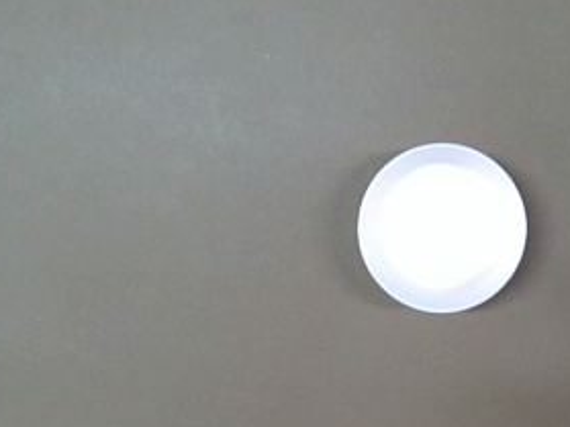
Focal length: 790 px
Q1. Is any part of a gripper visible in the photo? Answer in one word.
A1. No

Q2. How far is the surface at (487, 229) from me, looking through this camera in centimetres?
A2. 58.6 cm

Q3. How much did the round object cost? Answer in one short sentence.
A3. I can't tell its price from the photo.

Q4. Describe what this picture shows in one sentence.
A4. A round white dish, brightly lit in the middle, sits toward the right side of a plain grey-brown surface.

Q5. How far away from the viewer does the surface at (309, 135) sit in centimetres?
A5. 62.0 cm

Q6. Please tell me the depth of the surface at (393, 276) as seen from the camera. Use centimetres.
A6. 59.2 cm

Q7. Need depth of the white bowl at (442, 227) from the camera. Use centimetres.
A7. 59.8 cm

